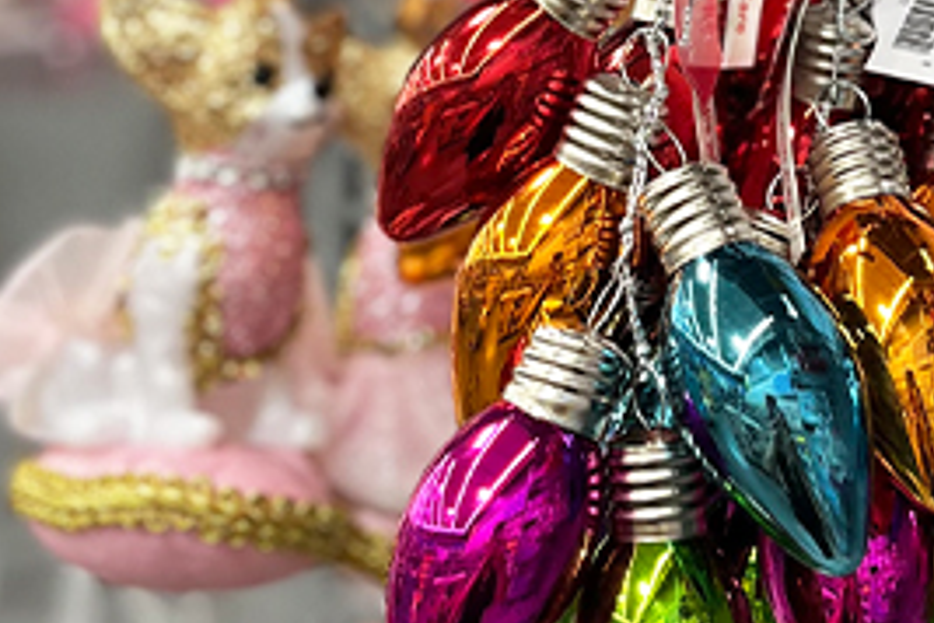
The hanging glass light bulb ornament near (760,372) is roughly 3 cm across.
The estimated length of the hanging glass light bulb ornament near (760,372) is 7 cm.
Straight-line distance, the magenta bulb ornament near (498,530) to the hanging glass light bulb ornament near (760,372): 5 cm.
